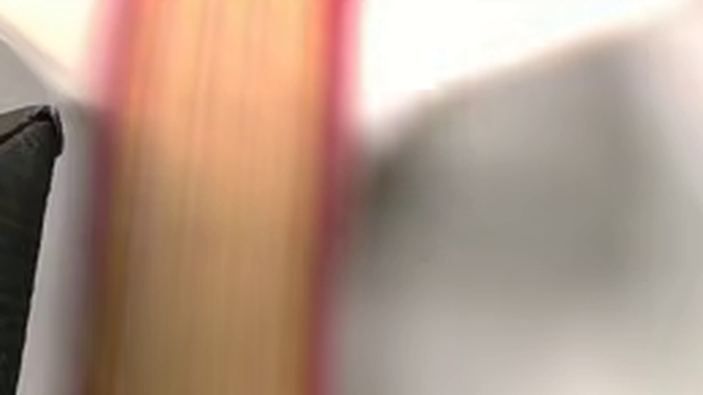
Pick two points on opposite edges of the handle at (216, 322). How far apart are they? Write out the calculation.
Real size ~ 2.1 cm
Endpoints: (89, 314), (323, 330)
Size in pixels = sqrt((323 - 89)**2 + (330 - 314)**2) = 235 px
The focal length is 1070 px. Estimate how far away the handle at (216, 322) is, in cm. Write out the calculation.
Distance from the camera = focal length * real size / size in pixels = 1070 * 2.1 / 235 = 9.6 cm
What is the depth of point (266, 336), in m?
0.094
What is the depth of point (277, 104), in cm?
10.2
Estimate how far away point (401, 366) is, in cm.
11.4
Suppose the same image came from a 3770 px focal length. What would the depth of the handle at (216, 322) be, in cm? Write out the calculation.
Distance from the camera = focal length * real size / size in pixels = 3770 * 2.1 / 235 = 33.7 cm
